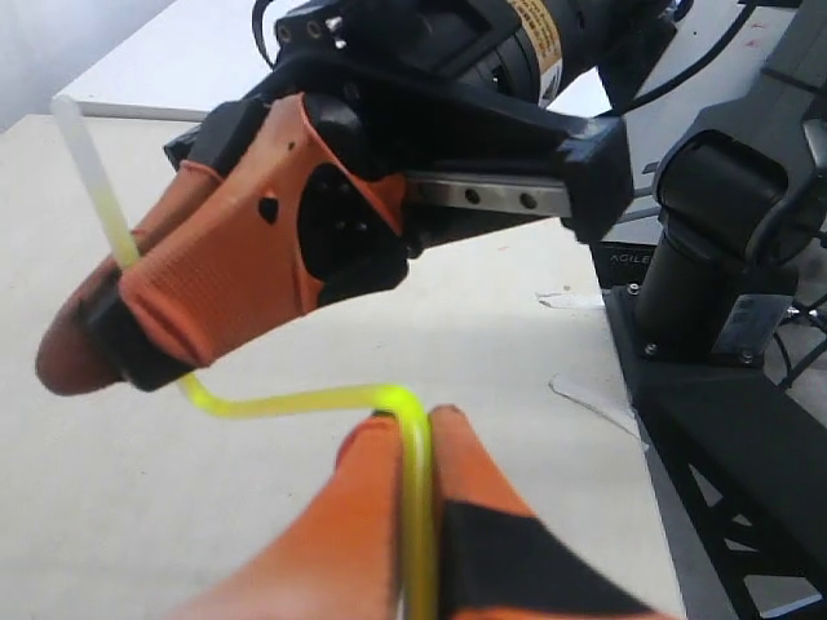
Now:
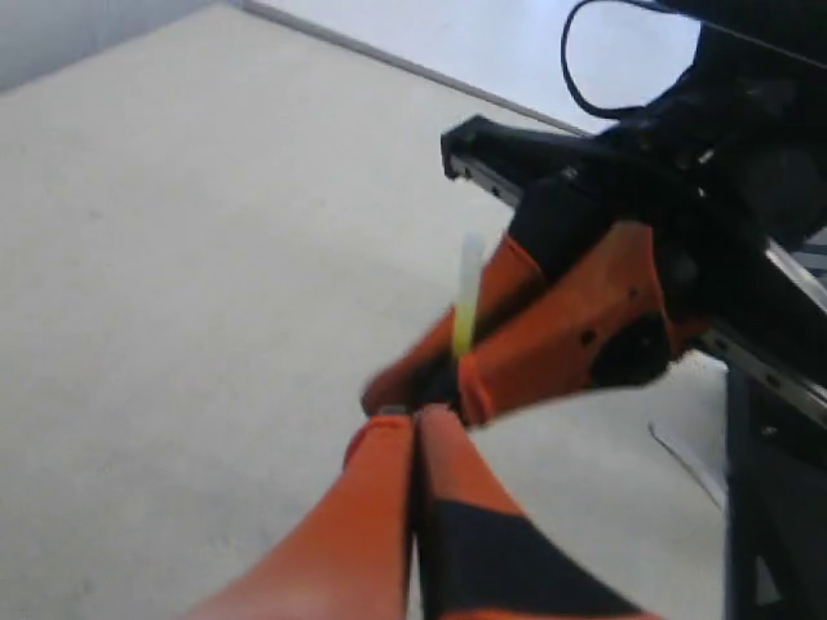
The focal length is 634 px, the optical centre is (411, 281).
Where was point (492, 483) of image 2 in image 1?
on the gripper
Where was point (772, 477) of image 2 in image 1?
[666, 389]
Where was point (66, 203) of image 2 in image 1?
out of view
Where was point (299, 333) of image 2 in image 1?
[188, 422]
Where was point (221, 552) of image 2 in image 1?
out of view
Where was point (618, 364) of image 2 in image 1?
moved
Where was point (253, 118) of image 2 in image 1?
[91, 225]
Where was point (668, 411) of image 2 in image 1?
[563, 362]
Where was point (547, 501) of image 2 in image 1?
hidden
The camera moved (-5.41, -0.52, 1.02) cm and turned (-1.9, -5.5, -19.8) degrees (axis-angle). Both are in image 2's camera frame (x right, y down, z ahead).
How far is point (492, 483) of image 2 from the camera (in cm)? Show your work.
Match in image 1: it moves with the camera, so can't triangulate
Depth by eye ~ 8.8 cm
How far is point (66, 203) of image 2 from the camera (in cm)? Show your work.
Match in image 1: out of view, so can't triangulate
Depth by eye ~ 48.4 cm
